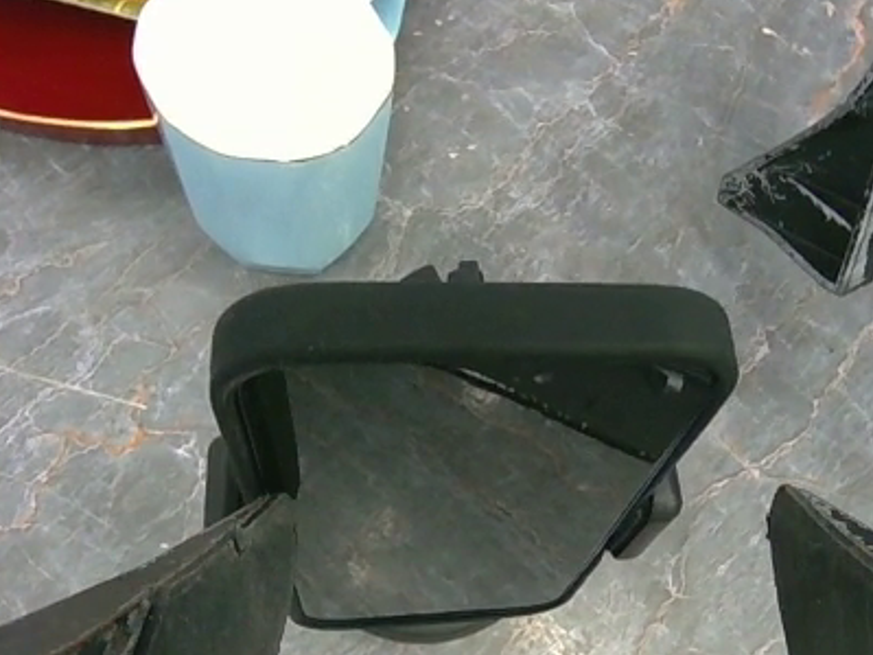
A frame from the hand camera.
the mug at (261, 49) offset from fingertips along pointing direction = 0.190 m
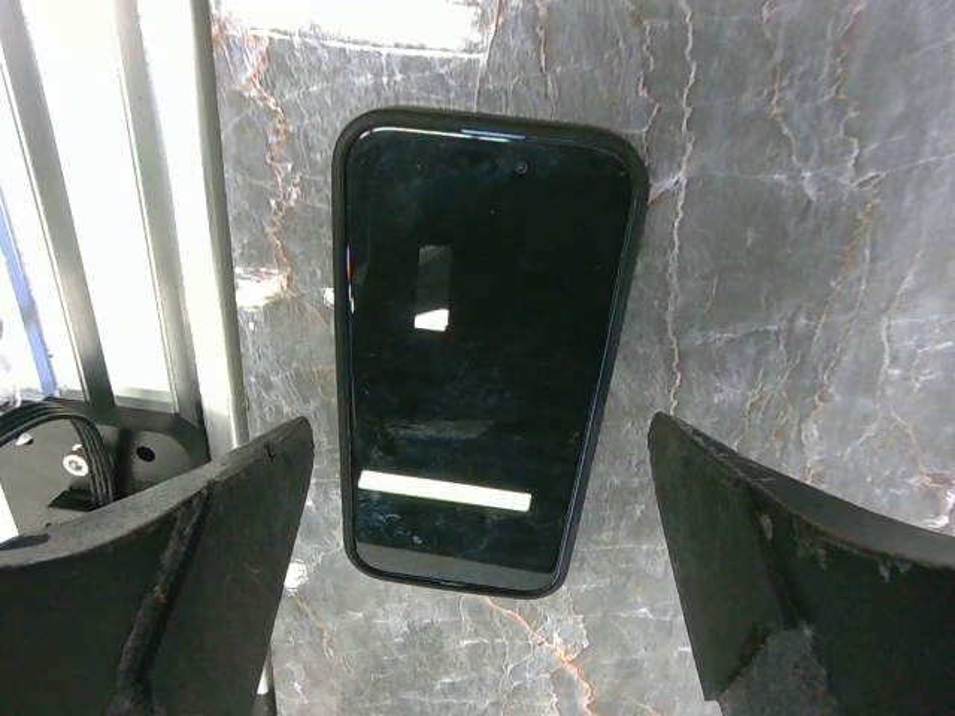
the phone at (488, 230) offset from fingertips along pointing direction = 0.035 m
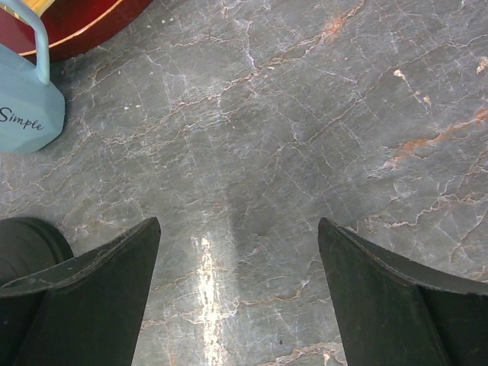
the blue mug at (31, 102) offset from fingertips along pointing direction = 0.099 m
